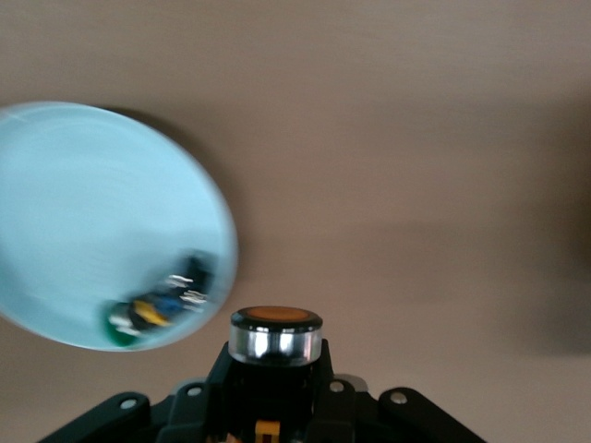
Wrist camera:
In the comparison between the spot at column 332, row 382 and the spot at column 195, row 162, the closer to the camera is the spot at column 332, row 382.
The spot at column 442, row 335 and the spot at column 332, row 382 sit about 22.9 centimetres from each other.
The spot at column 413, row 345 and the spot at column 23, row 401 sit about 34.9 centimetres from each other.
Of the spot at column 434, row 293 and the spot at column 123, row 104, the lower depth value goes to the spot at column 123, row 104.
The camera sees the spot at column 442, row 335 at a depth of 31.4 centimetres.
